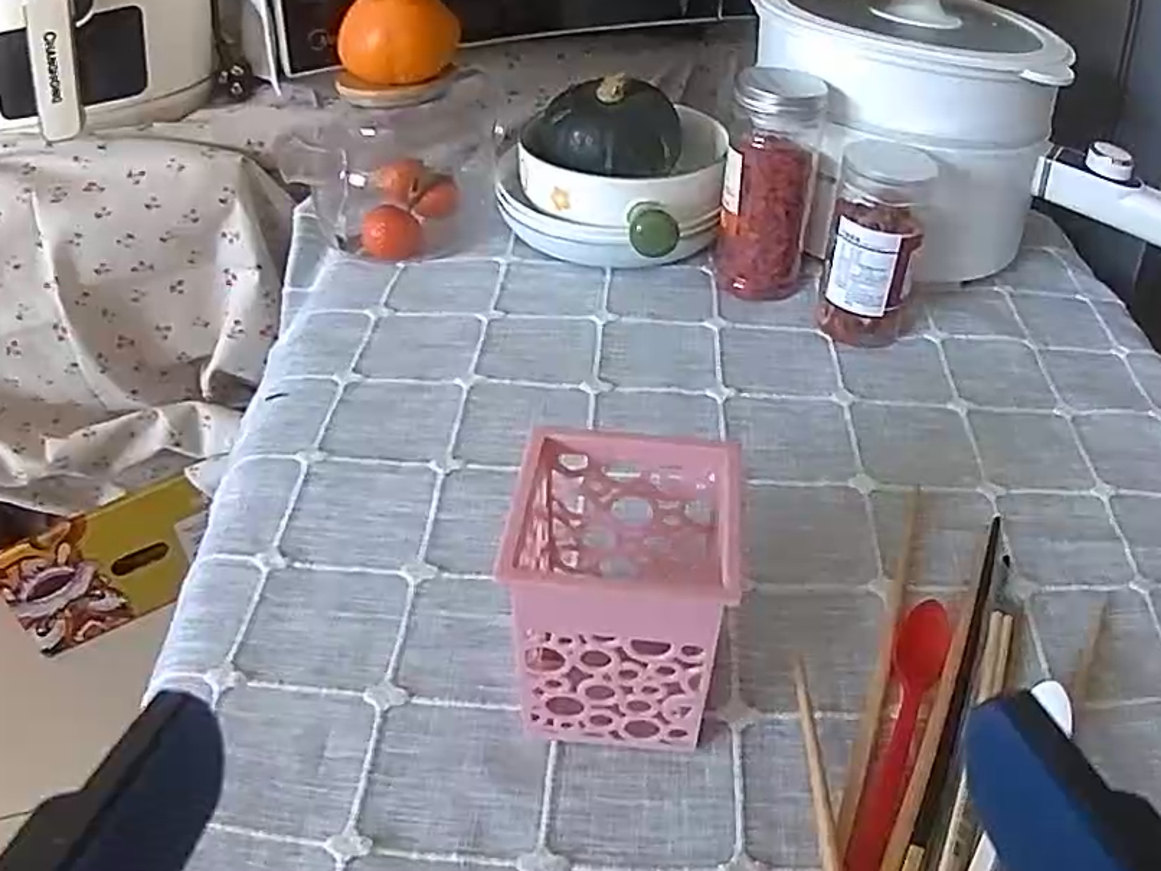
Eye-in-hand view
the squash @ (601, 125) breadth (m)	0.095
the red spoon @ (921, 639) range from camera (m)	0.358
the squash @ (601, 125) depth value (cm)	56.3
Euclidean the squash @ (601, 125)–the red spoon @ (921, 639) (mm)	386
